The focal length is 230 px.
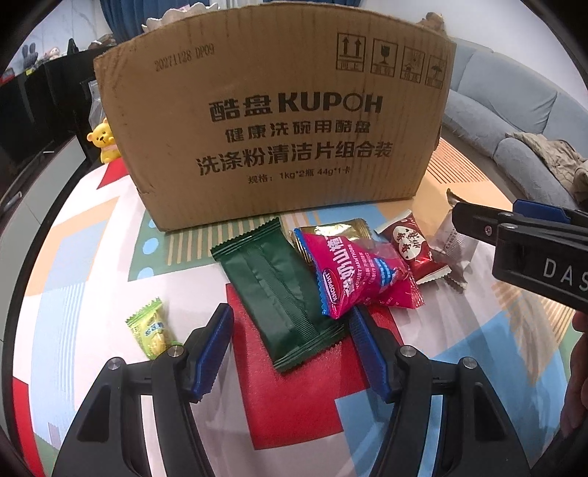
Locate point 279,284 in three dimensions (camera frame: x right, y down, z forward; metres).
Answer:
(-0.007, 0.021, 0.132)

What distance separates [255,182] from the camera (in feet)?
0.488

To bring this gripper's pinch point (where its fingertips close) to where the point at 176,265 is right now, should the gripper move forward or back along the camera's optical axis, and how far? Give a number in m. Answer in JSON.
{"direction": "forward", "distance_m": 0.025}

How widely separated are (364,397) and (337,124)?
0.523 ft

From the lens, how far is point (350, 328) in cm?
11.4

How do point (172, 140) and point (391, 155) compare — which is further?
point (391, 155)

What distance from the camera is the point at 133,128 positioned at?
9.4cm

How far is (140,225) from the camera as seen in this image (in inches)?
7.30

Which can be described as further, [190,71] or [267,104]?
[267,104]

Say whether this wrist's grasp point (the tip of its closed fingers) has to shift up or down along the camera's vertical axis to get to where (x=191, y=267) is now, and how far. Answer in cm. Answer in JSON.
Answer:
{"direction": "up", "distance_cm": 2.2}

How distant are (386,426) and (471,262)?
146 mm

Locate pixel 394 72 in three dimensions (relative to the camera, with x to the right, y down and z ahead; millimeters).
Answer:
(61, -106, 93)

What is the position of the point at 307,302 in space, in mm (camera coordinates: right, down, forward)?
(9, 29, 124)

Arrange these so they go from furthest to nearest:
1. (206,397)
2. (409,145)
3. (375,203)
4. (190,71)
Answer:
(375,203)
(409,145)
(206,397)
(190,71)

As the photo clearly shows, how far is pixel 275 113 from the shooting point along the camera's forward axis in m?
0.111

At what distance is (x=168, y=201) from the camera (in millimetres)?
145

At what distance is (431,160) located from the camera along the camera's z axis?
9.78 inches

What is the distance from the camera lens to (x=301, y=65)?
89 millimetres

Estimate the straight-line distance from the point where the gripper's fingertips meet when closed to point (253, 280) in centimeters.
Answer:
2.8

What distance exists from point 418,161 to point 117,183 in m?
0.366

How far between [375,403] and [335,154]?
155mm

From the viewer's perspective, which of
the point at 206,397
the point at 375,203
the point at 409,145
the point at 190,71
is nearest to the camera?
the point at 190,71

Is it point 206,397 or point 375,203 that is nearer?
point 206,397

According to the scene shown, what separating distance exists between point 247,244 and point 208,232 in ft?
0.144

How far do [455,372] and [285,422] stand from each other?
8.5 cm

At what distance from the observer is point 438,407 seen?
0.284 feet

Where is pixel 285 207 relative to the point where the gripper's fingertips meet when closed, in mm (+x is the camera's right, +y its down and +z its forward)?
(-4, -68, 43)
